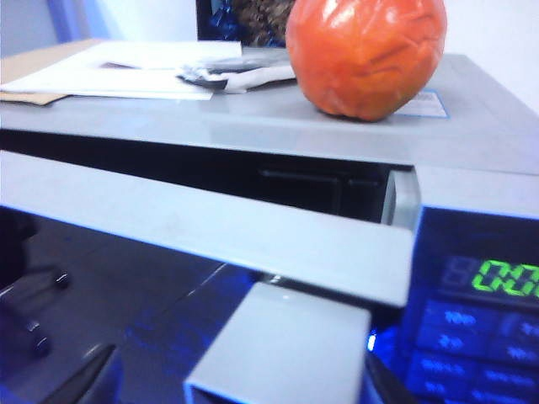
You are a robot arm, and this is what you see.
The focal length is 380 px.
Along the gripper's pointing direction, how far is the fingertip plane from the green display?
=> 4.8 cm
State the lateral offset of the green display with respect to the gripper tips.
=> 9.8 cm to the right
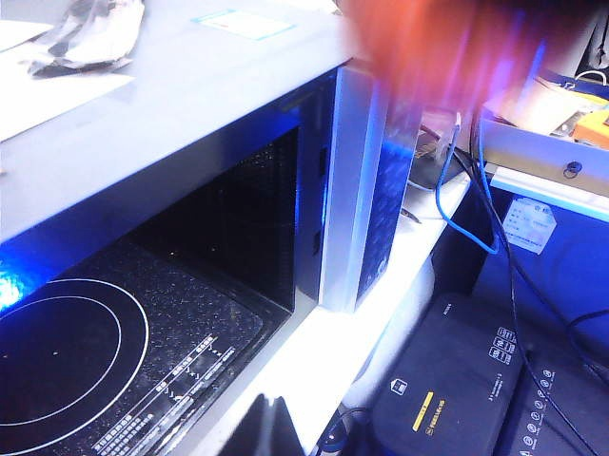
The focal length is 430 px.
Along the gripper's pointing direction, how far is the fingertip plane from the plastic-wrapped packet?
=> 20.7 cm
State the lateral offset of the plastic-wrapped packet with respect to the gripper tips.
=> 11.7 cm to the left
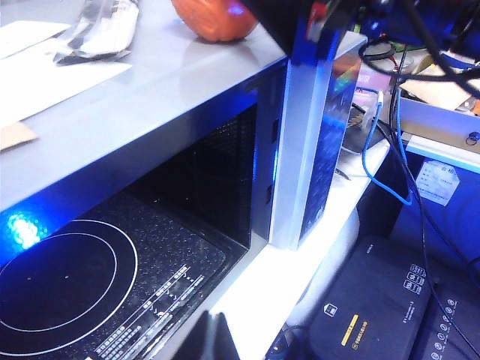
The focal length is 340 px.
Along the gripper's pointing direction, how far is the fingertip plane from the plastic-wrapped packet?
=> 20.9 cm
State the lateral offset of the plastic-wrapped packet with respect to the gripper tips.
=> 9.9 cm to the left
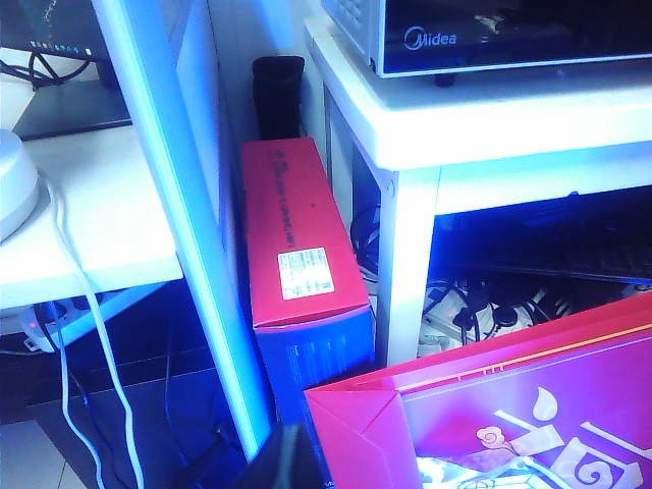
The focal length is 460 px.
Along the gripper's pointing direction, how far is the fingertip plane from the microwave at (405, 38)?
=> 30.1 cm
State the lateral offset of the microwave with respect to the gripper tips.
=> 5.8 cm to the right
